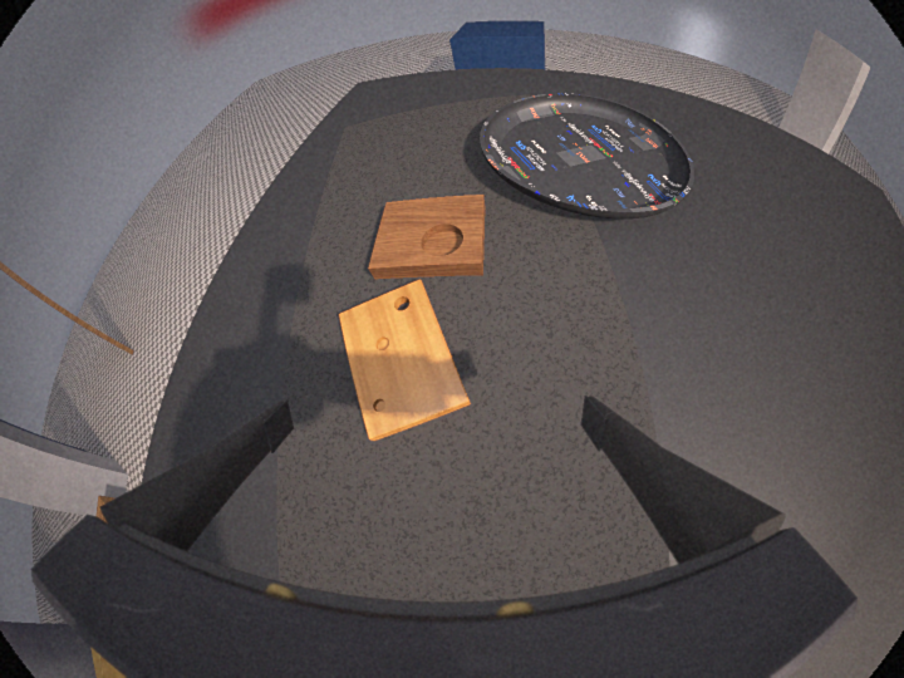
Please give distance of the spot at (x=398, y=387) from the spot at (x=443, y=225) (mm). 119
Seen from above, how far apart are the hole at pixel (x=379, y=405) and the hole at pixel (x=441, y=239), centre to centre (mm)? 118
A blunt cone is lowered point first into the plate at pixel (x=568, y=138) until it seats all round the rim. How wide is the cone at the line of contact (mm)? 189
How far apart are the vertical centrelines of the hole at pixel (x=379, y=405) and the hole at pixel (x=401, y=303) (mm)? 67
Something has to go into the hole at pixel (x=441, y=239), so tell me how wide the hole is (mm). 30
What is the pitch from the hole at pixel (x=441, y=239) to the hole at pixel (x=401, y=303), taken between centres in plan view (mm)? 53
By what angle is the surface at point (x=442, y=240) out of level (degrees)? 0
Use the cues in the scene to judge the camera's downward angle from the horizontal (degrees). 64
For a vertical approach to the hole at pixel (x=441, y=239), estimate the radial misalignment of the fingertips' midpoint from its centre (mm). 133
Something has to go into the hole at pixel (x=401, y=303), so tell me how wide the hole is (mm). 11
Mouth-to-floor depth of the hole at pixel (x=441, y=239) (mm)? 8
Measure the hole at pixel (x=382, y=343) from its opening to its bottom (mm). 4
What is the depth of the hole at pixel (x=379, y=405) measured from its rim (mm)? 5
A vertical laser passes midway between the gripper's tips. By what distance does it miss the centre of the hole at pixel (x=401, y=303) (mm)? 94
